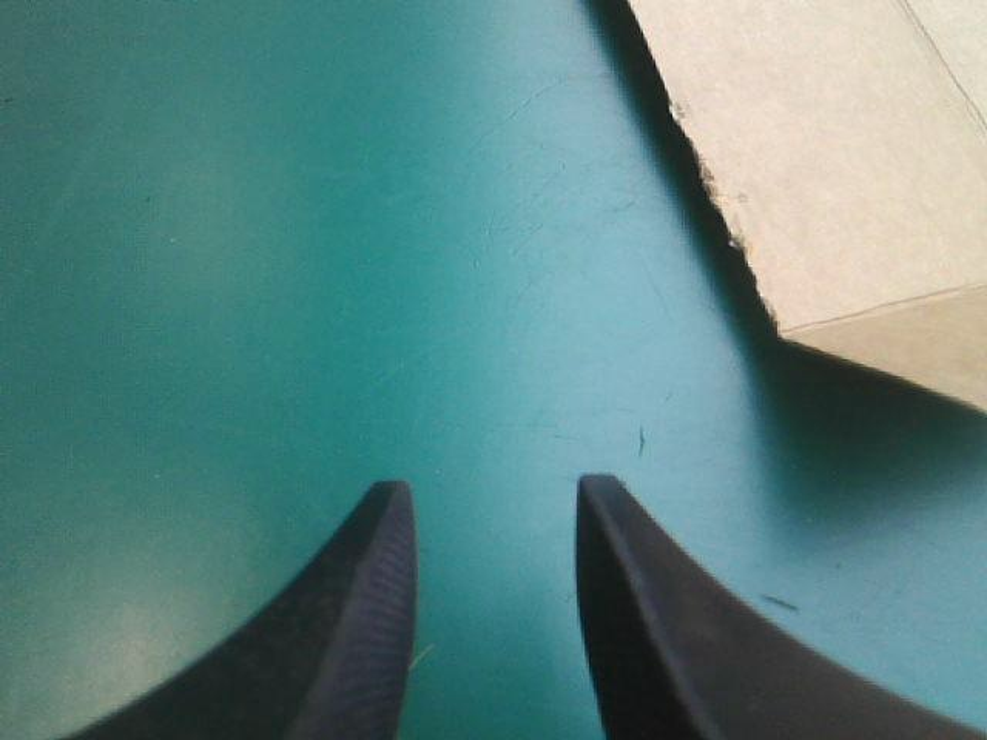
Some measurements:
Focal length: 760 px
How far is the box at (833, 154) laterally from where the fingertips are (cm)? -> right by 10.5
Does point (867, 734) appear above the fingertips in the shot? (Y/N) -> N
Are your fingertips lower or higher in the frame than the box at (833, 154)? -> lower
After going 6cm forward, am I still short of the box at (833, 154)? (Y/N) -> Y
